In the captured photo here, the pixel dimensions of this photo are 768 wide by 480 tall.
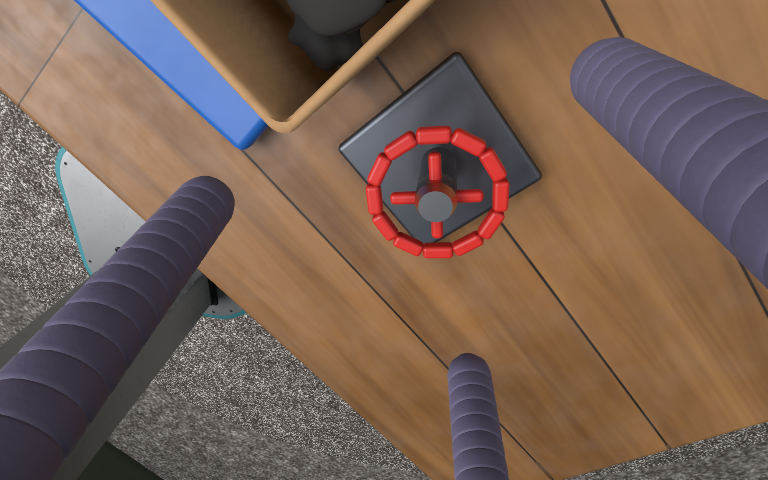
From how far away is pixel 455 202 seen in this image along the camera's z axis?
27.4cm

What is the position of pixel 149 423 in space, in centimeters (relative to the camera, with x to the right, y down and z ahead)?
(-107.9, 84.4, 196.2)

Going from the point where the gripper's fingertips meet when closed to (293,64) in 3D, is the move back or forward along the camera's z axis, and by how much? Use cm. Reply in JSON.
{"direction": "forward", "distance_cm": 12.1}

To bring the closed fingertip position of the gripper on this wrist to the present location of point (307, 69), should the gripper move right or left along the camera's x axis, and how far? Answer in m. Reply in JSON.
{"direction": "left", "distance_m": 0.061}

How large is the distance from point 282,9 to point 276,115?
0.447ft

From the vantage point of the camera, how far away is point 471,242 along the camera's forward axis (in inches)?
11.59

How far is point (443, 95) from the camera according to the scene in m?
0.315

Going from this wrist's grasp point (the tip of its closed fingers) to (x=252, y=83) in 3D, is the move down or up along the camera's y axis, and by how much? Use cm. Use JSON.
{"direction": "up", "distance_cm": 7.2}

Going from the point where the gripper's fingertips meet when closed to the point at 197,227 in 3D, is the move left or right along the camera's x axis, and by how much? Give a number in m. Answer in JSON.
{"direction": "left", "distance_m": 0.060}

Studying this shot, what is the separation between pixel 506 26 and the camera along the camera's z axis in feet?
0.971

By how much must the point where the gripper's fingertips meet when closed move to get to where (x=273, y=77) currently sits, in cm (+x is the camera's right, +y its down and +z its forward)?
(-7.1, -8.4, 8.9)

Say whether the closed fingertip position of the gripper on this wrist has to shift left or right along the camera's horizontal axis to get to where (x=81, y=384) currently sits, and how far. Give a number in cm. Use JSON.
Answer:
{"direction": "left", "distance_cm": 6.3}

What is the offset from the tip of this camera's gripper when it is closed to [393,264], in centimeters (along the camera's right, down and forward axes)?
(-0.2, 2.7, 26.7)

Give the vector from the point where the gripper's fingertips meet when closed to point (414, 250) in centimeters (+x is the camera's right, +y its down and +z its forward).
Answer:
(1.0, 1.1, 16.3)

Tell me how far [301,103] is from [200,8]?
64mm

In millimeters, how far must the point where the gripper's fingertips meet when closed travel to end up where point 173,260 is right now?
74

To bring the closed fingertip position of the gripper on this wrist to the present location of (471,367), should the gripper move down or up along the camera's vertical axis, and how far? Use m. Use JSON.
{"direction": "down", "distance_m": 0.052}

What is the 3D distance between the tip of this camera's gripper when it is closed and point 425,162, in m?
0.183

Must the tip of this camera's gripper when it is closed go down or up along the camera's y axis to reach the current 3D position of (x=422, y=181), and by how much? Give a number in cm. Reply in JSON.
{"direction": "up", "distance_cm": 3.5}
